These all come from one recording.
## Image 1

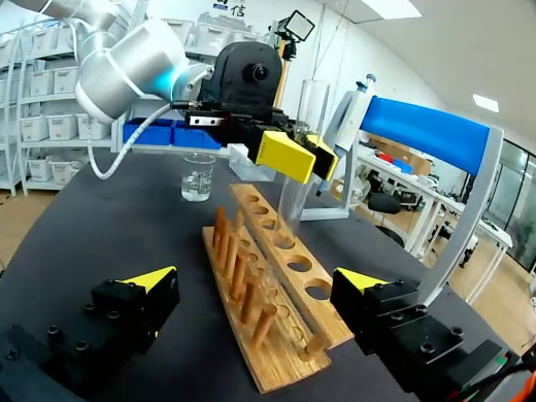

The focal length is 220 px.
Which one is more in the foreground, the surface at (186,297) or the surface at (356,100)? the surface at (186,297)
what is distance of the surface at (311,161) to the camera 137 mm
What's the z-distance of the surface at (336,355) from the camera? 173 mm
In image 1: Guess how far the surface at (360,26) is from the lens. 2210 mm
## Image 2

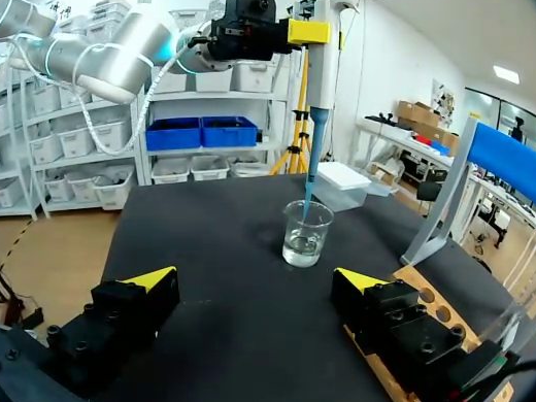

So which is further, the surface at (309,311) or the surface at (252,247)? the surface at (252,247)
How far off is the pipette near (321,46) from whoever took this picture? 170 mm
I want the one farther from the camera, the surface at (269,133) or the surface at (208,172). the surface at (269,133)
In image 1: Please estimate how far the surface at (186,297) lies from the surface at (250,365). 103 mm
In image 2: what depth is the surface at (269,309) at 244 mm
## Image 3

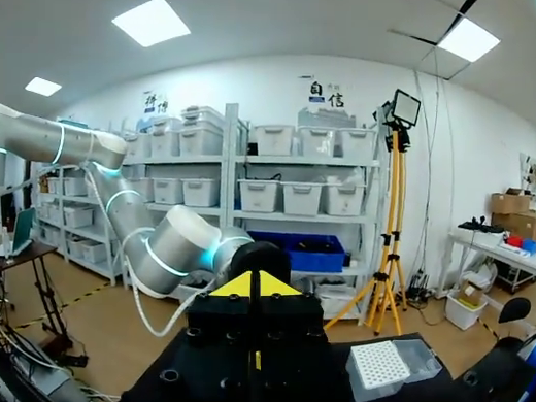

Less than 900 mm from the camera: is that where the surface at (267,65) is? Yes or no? no
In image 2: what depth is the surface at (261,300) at 255 mm
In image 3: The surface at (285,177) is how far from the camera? 1988 mm
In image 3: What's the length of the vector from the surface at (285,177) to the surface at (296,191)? 524 mm
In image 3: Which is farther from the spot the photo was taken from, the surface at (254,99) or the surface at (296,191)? the surface at (254,99)
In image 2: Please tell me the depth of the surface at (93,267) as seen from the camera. 1022 mm
